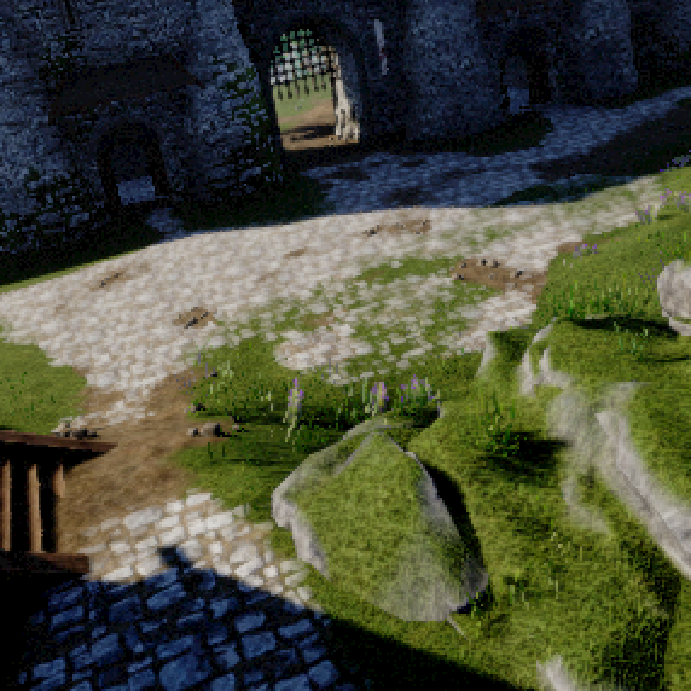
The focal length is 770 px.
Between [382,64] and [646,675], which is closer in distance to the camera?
[646,675]

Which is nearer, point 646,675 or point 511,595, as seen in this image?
point 646,675

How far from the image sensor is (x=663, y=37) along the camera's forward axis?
40717 mm

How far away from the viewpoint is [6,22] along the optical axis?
27294 millimetres

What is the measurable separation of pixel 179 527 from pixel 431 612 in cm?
352

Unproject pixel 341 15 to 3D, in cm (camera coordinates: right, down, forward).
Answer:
(-18, -1606, 3559)

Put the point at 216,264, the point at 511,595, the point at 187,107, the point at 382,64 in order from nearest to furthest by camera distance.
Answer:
the point at 511,595 → the point at 216,264 → the point at 187,107 → the point at 382,64

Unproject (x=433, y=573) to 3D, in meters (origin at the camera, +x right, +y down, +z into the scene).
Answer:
(0.89, 2.28, 8.53)

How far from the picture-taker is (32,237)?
29847 millimetres

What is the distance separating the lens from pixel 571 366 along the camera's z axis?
10.5m

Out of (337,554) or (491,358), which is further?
(491,358)

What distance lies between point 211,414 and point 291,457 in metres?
3.34

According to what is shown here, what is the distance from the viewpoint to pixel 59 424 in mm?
16815

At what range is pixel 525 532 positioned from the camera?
8.89 metres

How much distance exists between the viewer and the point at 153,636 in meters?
8.67

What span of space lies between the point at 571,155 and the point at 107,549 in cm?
2493

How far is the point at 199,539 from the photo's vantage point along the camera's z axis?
9.94 meters

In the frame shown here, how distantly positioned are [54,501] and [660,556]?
7.78 metres

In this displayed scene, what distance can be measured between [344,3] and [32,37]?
49.2 feet

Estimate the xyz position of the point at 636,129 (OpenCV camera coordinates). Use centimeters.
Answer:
(1201, -905, 3161)

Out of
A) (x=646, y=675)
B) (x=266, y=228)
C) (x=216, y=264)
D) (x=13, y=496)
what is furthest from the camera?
(x=266, y=228)

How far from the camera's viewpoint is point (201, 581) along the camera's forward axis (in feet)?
30.4

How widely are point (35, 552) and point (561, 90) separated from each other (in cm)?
3542
